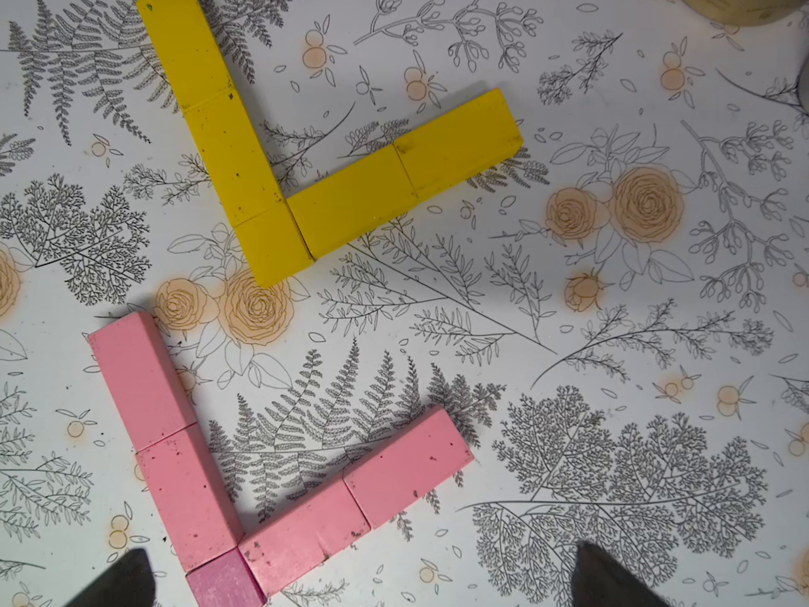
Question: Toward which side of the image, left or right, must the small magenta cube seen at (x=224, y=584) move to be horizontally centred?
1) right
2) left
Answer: 1

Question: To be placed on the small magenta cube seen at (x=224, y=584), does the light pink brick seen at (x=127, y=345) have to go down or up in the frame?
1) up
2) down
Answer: 2

